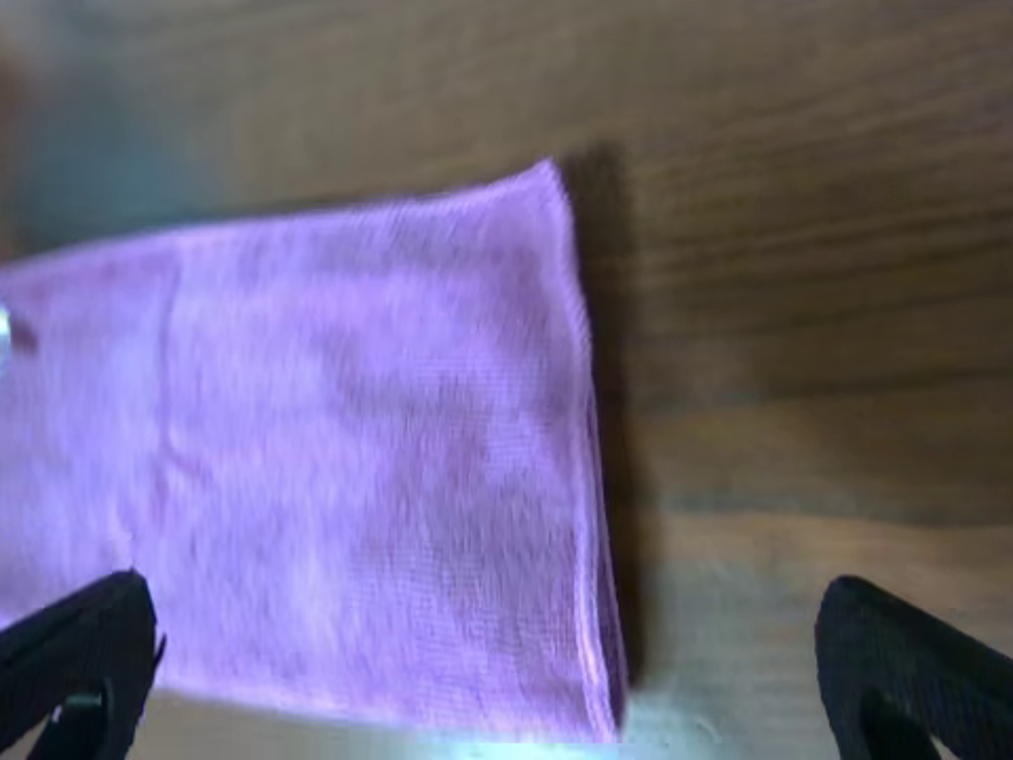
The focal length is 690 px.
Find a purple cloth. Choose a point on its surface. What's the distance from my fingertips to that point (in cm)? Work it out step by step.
Where the fingertips would meet: pixel (475, 628), depth ≈ 9.5 cm
Purple cloth: pixel (279, 425), depth ≈ 22.1 cm
Ahead = object depth - fingertip depth = 22.1 - 9.5 = 12.6 cm
Right of the fingertips ≈ -6.4 cm
Down from the fingertips ≈ -1.9 cm
Distance = √(ahead² + right² + down²) = √(12.6² + (-6.4)² + (-1.9)²) = 14.3 cm
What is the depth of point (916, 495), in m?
0.15
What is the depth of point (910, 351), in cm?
15.1
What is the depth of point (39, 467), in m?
0.26
